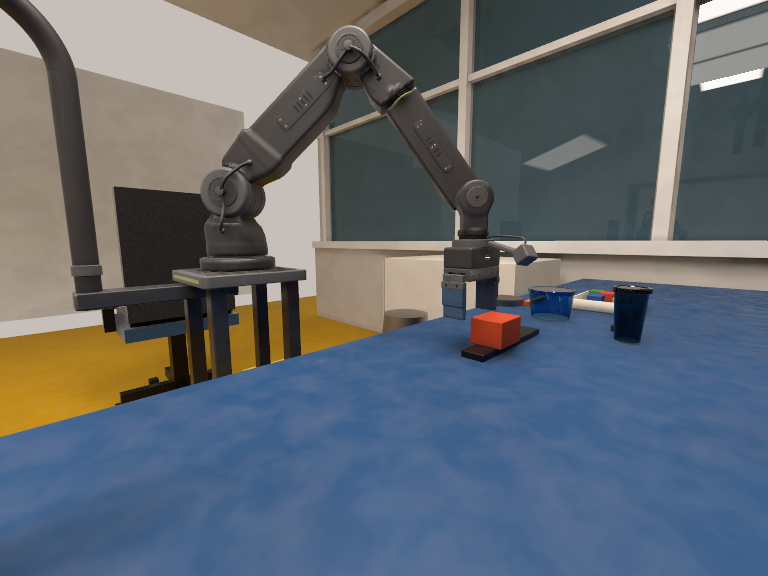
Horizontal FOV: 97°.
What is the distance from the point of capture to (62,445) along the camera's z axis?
30.8 cm

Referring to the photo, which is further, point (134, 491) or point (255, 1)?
point (255, 1)

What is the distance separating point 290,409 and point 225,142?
21.136ft

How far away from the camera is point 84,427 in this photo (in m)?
0.337

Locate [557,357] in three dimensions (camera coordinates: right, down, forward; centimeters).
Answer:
(27.5, 11.0, 53.5)

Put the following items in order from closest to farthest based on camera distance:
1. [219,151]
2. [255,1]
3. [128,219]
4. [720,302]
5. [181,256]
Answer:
1. [720,302]
2. [128,219]
3. [181,256]
4. [255,1]
5. [219,151]

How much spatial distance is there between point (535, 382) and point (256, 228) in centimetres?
54.3

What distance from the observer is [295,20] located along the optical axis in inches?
132.25

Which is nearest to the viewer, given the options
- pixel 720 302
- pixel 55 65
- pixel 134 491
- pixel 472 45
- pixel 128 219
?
pixel 134 491

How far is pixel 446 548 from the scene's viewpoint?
20.4 cm

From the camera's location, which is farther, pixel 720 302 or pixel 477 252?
pixel 720 302

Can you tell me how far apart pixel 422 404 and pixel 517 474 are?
0.432 ft

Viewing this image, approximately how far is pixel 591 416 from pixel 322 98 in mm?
605

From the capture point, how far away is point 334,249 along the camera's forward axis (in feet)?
13.059

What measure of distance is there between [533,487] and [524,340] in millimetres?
392

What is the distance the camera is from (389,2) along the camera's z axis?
303.5 centimetres

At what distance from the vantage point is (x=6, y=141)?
3984 mm

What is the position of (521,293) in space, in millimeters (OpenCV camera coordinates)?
(703, 28, 1725)

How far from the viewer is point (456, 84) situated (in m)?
2.680

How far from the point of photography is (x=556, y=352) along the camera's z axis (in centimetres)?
55.9

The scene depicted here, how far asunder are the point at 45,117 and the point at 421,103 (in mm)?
5874

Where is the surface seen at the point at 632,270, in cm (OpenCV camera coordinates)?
(145.0, -10.2, 196.8)

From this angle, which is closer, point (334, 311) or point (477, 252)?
point (477, 252)
